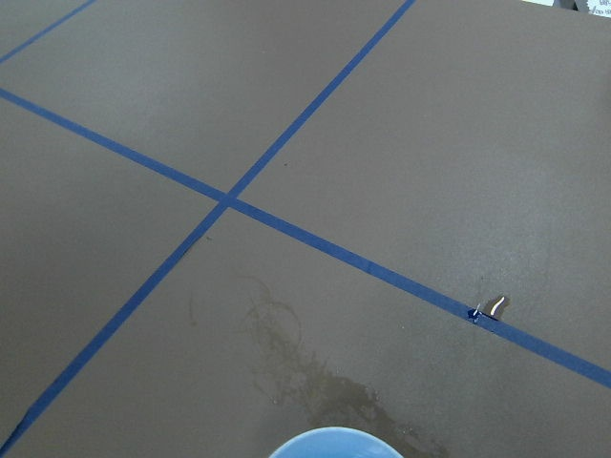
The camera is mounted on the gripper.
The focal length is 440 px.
Prompt: Is the distance from the camera to the point at [263, 288] greater than the distance to the point at [501, 34]?
Response: no

